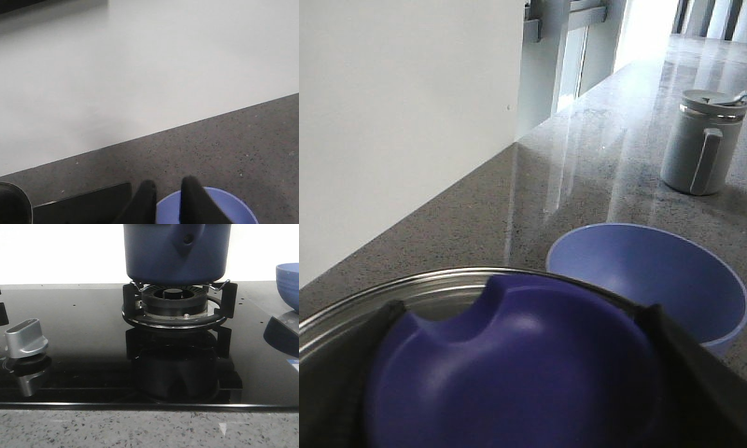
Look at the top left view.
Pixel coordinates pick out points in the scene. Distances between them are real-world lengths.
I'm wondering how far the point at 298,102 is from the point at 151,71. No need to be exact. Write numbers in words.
twenty-eight centimetres

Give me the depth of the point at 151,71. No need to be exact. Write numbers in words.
fifty-four centimetres

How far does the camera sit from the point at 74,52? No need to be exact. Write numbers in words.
fifty centimetres

